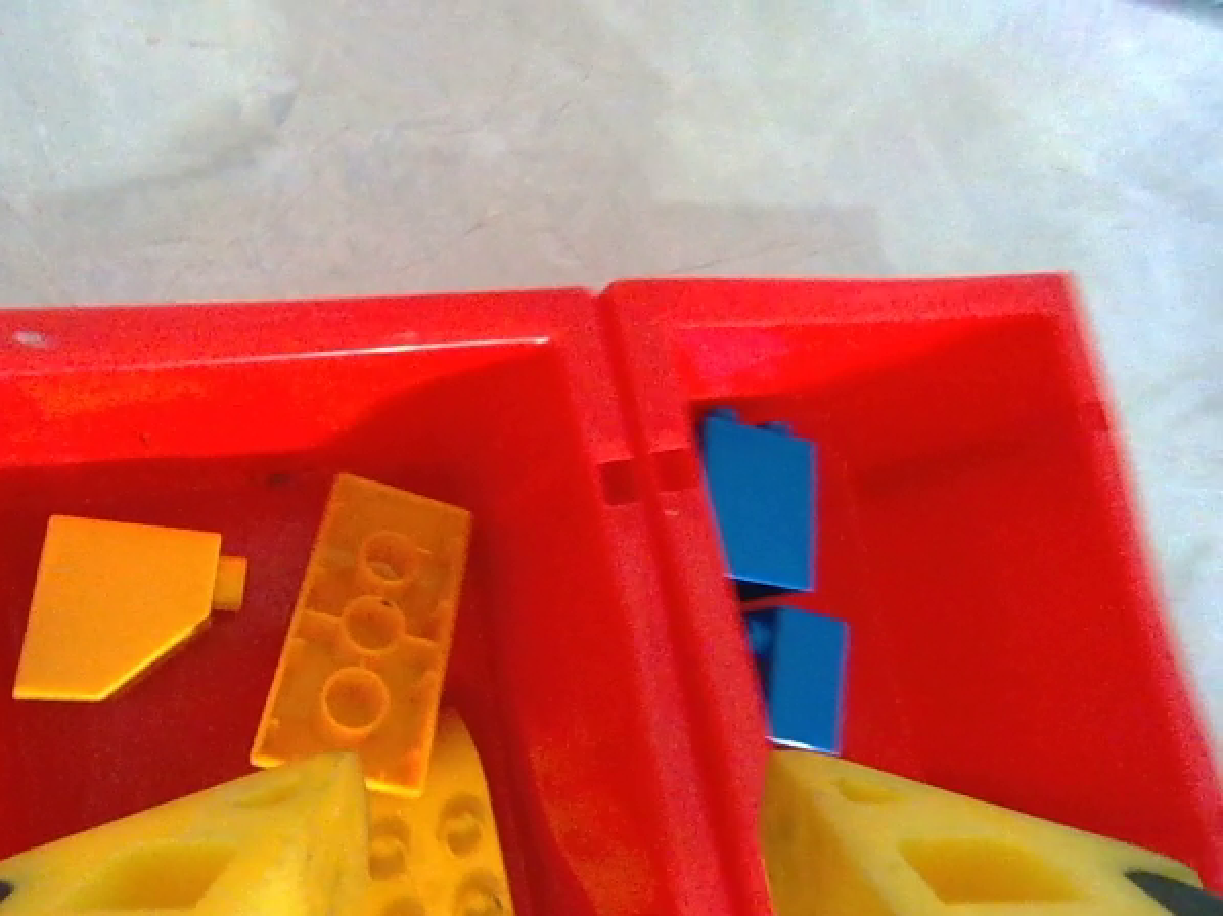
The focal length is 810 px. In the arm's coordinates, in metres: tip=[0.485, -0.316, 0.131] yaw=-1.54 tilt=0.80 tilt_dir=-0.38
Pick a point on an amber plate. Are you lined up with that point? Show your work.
Amber plate: at (365, 630)
Where the gripper would land if lowered straight down: (436, 764)
Gap right in the image ≈ -0.012 m
Gap up in the image ≈ 0.024 m
Image right, in the arm's axes = (cos(yaw), sin(yaw)) = (cos(-1.54), sin(-1.54)) = (0.031, -1.000)
Image up, in the arm's axes = (-sin(yaw), cos(yaw)) = (1.000, 0.031)
Move = gap right × image right + gap up × image up = -0.012 × (0.031, -1.000) + 0.024 × (1.000, 0.031) = (0.024, 0.013) m
Goal = tip + move = (0.485, -0.316) + (0.024, 0.013) = (0.509, -0.303) m
Distance to move = √(0.024² + 0.013²) = 0.027 m
Lined up (within 0.02 m)? 0.027 ≥ 0.02, so no
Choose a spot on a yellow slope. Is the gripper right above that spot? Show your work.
Yellow slope: at (109, 606)
Where the gripper would land if lowered straight down: (436, 764)
Gap right in the image ≈ -0.057 m
Gap up in the image ≈ 0.028 m
Image right, in the arm's axes = (cos(yaw), sin(yaw)) = (cos(-1.54), sin(-1.54)) = (0.031, -1.000)
Image up, in the arm's axes = (-sin(yaw), cos(yaw)) = (1.000, 0.031)
Move = gap right × image right + gap up × image up = -0.057 × (0.031, -1.000) + 0.028 × (1.000, 0.031) = (0.026, 0.058) m
Goal = tip + move = (0.485, -0.316) + (0.026, 0.058) = (0.511, -0.258) m
Distance to move = √(0.026² + 0.058²) = 0.064 m
Lined up (within 0.02 m)? 0.064 ≥ 0.02, so no
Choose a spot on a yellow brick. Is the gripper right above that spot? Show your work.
Yellow brick: at (426, 880)
Where the gripper would land if lowered straight down: (436, 764)
Gap right in the image ≈ 0.003 m
Gap up in the image ≈ -0.023 m
Image right, in the arm's axes = (cos(yaw), sin(yaw)) = (cos(-1.54), sin(-1.54)) = (0.031, -1.000)
Image up, in the arm's axes = (-sin(yaw), cos(yaw)) = (1.000, 0.031)
Move = gap right × image right + gap up × image up = 0.003 × (0.031, -1.000) + (-0.023) × (1.000, 0.031) = (-0.023, -0.004) m
Goal = tip + move = (0.485, -0.316) + (-0.023, -0.004) = (0.462, -0.320) m
Distance to move = √((-0.023)² + (-0.004)²) = 0.023 m
Lined up (within 0.02 m)? 0.023 ≥ 0.02, so no
